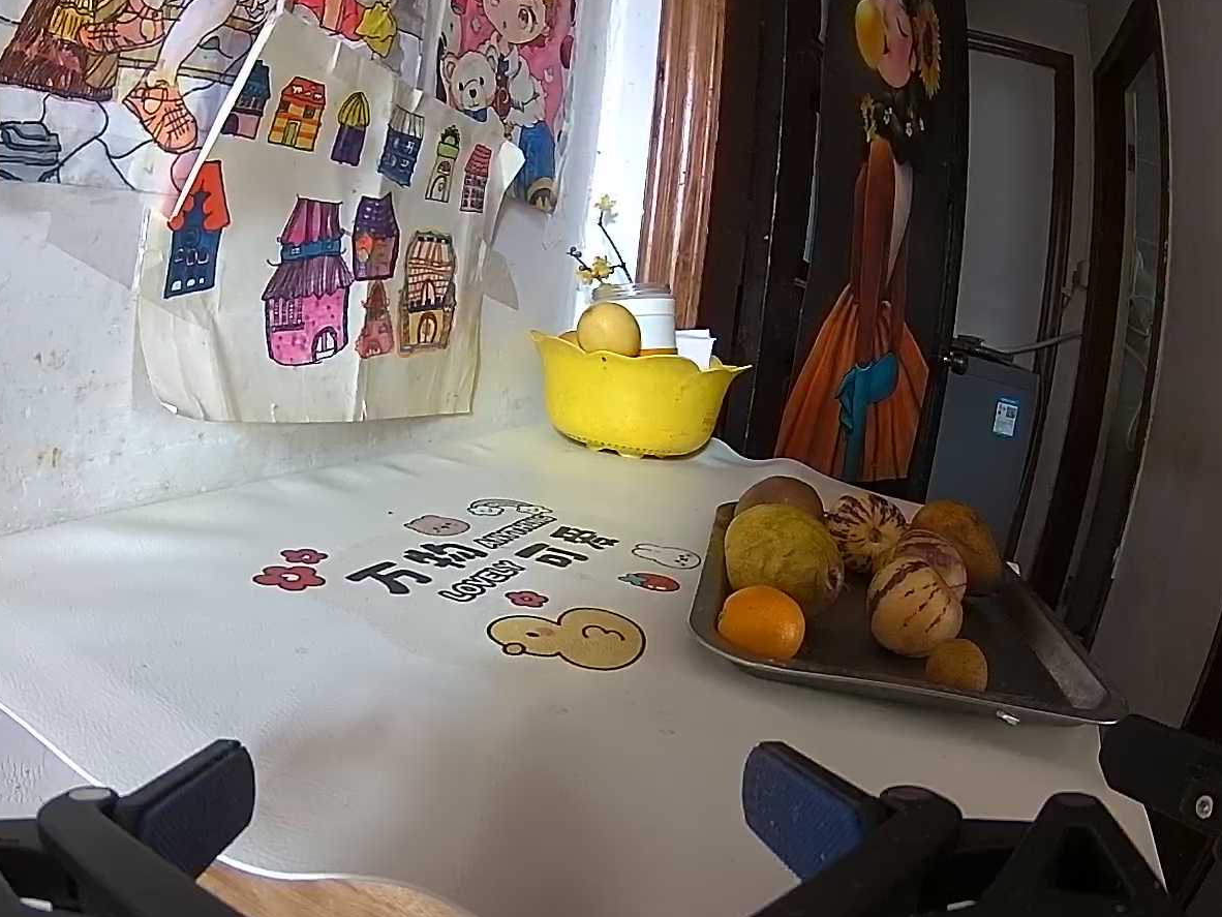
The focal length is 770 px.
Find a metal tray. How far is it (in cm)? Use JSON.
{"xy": [1045, 677], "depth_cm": 29.4}
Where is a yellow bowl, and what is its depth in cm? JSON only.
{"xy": [608, 402], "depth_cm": 67.3}
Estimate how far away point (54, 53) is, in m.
0.259
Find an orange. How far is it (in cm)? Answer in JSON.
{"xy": [763, 621], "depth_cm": 28.6}
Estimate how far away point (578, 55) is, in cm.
69.1
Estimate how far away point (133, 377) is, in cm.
37.3
